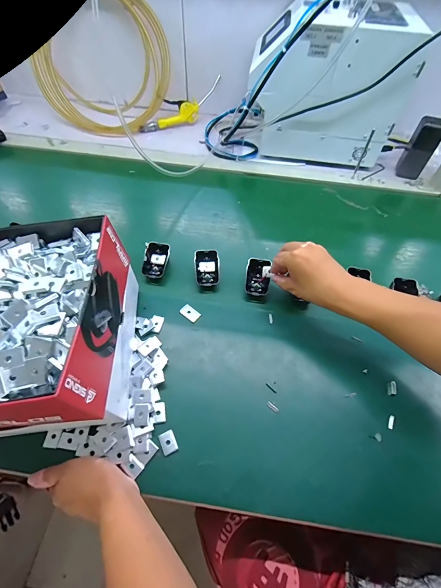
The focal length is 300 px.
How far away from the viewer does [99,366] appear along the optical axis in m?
0.327

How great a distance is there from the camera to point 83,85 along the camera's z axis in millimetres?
894

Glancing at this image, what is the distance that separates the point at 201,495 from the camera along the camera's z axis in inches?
15.11

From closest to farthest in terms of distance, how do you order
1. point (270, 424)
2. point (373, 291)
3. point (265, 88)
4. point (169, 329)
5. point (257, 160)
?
point (373, 291)
point (270, 424)
point (169, 329)
point (265, 88)
point (257, 160)

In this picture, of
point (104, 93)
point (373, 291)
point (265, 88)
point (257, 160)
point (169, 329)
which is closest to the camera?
point (373, 291)

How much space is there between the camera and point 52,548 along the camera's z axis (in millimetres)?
856

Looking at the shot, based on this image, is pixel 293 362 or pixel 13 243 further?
pixel 293 362

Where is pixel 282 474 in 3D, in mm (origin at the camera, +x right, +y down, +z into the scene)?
(88, 254, 410)

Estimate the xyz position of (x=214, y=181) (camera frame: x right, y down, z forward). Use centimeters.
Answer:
(-1.4, -28.7, 75.9)

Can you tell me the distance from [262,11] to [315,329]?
786 mm

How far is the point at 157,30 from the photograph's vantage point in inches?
29.64

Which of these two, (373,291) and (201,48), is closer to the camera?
(373,291)

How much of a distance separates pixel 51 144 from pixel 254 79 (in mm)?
553

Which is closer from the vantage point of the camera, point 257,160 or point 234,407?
point 234,407

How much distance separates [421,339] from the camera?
14.59 inches

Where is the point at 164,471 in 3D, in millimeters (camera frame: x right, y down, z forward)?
(-75, 238, 393)

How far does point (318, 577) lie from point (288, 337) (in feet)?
1.153

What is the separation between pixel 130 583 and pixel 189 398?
0.215 m

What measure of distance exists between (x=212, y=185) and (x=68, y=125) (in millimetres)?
469

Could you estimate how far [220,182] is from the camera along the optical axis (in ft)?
2.480

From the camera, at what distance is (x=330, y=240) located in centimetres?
74.2

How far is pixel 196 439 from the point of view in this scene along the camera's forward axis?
41.9cm

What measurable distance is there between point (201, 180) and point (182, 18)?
0.411 metres
